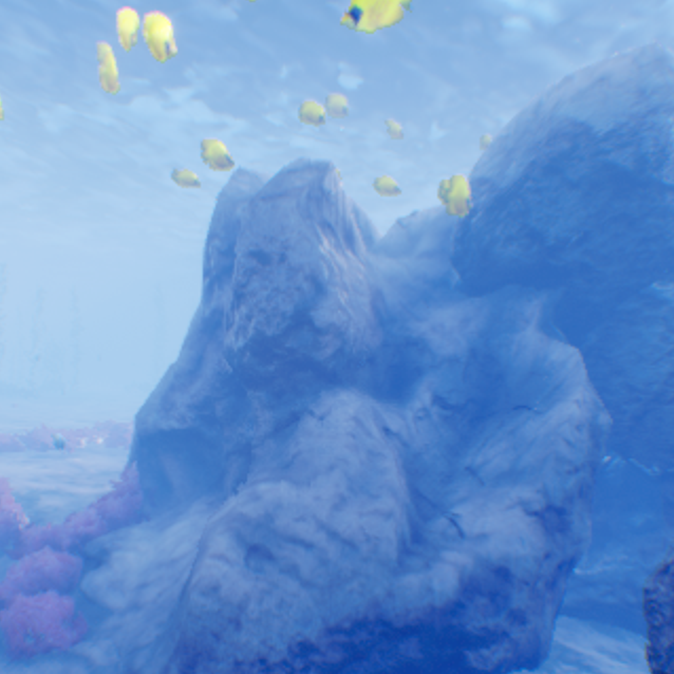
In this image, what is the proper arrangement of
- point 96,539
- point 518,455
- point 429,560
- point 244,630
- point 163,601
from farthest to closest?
1. point 96,539
2. point 518,455
3. point 163,601
4. point 429,560
5. point 244,630

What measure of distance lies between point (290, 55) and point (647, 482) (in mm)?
16588

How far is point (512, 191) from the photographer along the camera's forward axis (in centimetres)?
1147

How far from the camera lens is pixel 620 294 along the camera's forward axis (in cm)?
1173

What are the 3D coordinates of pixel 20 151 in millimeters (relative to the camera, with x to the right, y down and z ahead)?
(-15670, -8920, 33233)

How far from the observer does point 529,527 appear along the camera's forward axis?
9.07 metres

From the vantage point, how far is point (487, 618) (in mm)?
8516

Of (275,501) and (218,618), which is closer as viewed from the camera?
(218,618)

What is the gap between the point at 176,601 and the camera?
8.75 meters

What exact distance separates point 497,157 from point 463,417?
14.6ft

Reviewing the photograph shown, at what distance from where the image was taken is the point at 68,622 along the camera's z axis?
9163mm

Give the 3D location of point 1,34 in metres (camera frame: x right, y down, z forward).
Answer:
(-10.49, -9.19, 21.34)

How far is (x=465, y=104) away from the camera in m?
25.7

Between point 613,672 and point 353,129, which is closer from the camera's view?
point 613,672

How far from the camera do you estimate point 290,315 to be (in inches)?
397

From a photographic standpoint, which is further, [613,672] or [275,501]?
[613,672]

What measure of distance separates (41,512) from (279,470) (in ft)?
21.9

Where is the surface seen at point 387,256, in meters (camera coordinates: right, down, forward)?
(0.93, -1.48, 13.72)

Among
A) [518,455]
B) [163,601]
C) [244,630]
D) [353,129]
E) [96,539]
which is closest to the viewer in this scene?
[244,630]

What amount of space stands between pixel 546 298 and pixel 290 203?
4.63 m

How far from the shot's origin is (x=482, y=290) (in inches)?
480

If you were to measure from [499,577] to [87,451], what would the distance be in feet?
50.5

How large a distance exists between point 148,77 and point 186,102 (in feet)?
7.71
